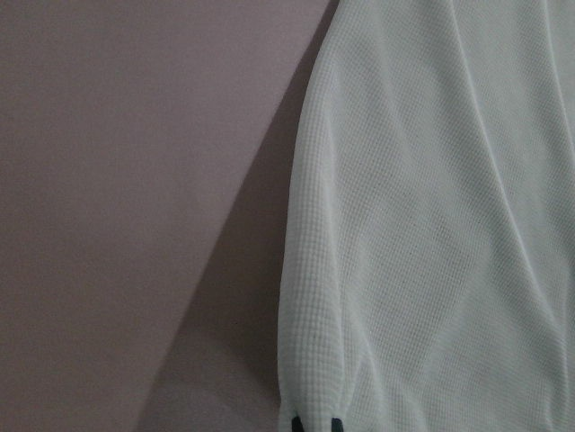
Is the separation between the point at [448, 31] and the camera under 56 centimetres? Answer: Yes
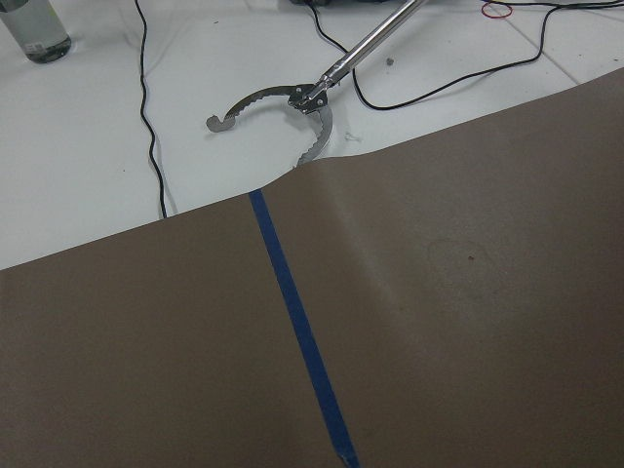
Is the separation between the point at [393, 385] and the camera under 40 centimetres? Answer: Yes
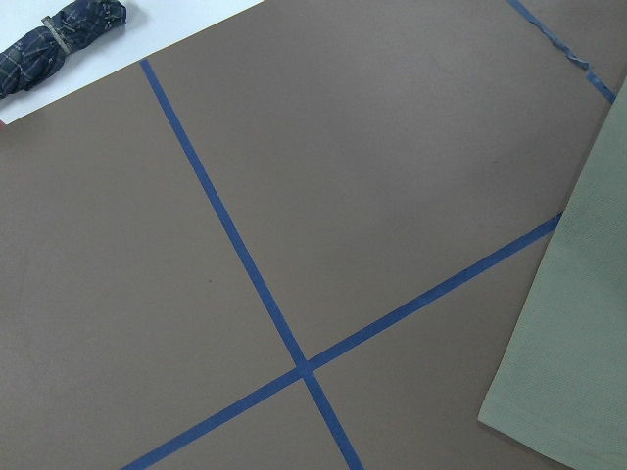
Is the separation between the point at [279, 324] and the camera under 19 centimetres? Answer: No
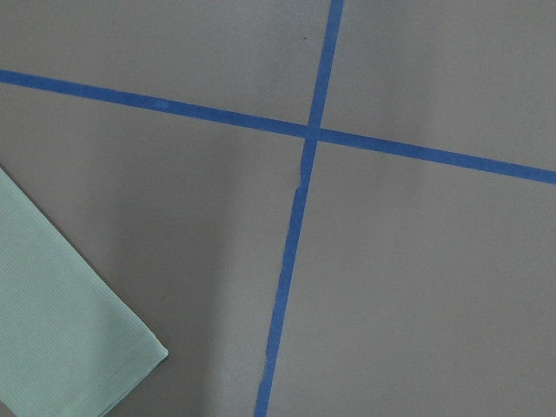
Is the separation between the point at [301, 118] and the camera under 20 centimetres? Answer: No
